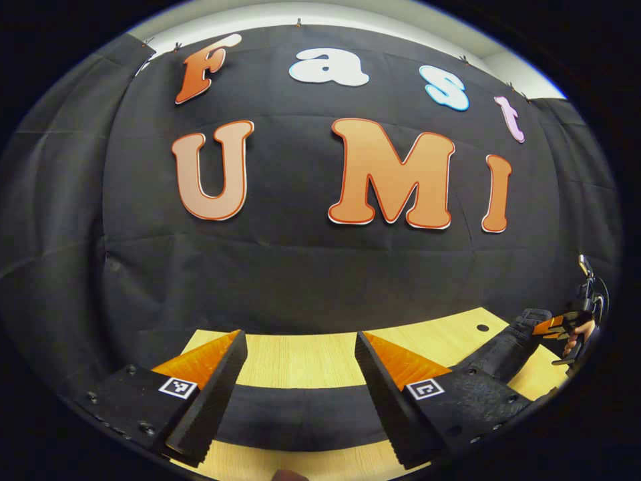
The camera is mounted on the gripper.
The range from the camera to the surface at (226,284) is 0.559 metres.
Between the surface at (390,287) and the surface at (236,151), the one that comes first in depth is the surface at (236,151).
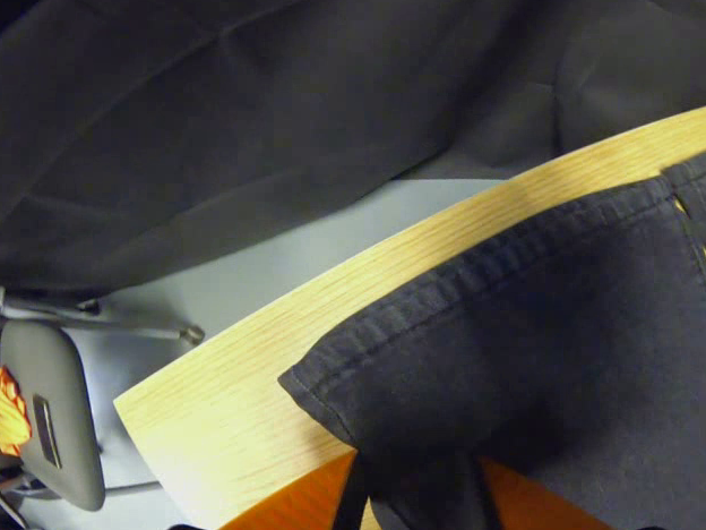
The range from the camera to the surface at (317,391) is 0.135 metres.
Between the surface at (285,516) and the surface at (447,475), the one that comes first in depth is the surface at (285,516).
